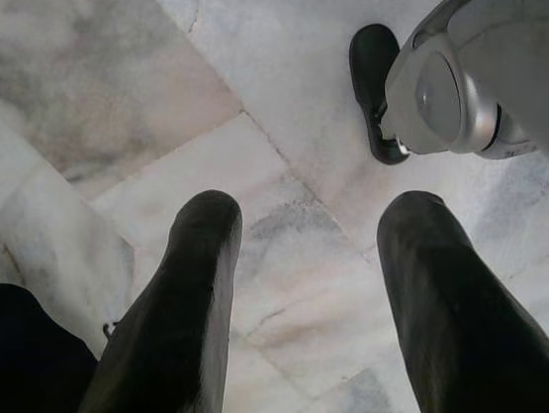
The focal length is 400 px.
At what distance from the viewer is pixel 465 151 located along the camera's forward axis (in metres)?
0.221

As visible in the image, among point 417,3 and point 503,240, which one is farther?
point 503,240

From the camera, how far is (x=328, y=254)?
62.6cm

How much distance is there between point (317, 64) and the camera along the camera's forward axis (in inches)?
21.03

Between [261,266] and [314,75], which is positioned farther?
[261,266]

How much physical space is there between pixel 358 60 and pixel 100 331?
2.104 feet

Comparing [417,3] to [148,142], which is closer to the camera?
[417,3]

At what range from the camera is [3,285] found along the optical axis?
70.3cm

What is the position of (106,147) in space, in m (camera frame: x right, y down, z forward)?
(-0.255, -0.090, 0.605)

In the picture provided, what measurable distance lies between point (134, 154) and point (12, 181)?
0.726ft

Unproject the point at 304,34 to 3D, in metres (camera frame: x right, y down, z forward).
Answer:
(0.040, -0.227, 0.522)

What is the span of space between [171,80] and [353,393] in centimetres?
61.8

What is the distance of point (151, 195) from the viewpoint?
2.045 feet

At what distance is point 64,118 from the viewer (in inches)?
23.54

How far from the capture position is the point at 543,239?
0.587 meters

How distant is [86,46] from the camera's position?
557 mm

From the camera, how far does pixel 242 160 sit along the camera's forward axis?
1.934 feet

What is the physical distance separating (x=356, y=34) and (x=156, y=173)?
13.74 inches

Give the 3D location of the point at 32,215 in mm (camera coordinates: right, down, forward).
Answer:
(-405, 15, 664)

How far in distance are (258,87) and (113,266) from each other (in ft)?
1.279

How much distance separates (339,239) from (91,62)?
17.58 inches
